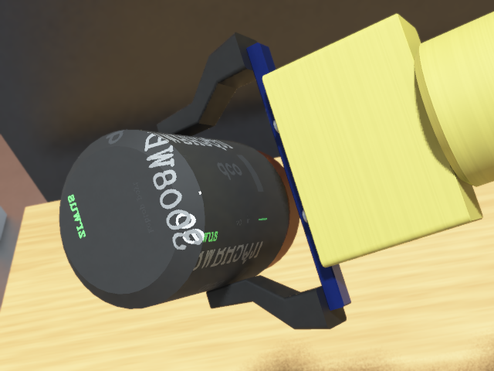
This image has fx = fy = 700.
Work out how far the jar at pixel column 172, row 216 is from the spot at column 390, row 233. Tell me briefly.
Close to 7.1 cm.
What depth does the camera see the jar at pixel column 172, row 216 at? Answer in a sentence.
The camera is 22.7 cm from the jar at pixel column 172, row 216.
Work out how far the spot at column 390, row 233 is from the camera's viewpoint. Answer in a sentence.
The spot at column 390, row 233 sits about 22.8 cm away.
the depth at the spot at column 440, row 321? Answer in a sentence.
The camera is 55.5 cm from the spot at column 440, row 321.
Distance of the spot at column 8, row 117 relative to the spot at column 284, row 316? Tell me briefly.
Straight line: 57.5 cm.
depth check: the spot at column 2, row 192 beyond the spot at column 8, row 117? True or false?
True.
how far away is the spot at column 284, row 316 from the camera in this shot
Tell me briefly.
25.1 cm or so.
